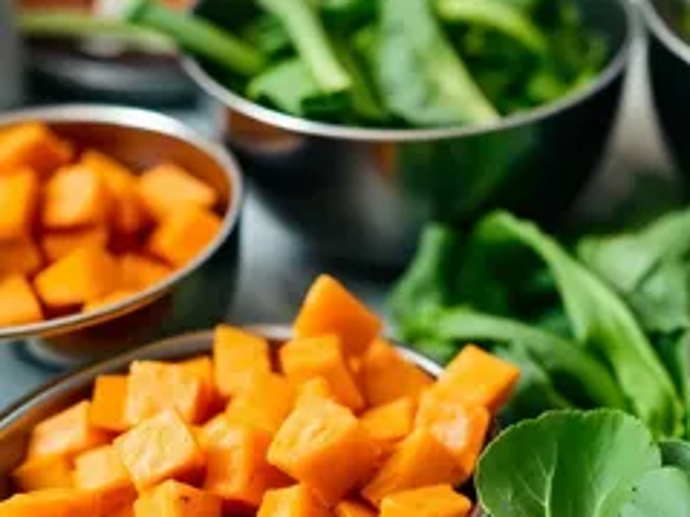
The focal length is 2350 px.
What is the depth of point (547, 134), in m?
0.964
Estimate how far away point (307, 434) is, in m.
0.818
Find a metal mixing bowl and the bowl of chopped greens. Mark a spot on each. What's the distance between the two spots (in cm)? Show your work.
Metal mixing bowl: at (417, 166), depth: about 94.8 cm
Bowl of chopped greens: at (408, 76), depth: about 98.0 cm
Offset in the image plane: about 4.0 cm
Depth offset = 98.0 - 94.8 = 3.2 cm
Distance = sqrt(offset in the image plane^2 + depth offset^2) = sqrt(4.0^2 + 3.2^2) = 5.1 cm
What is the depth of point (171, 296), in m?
0.903
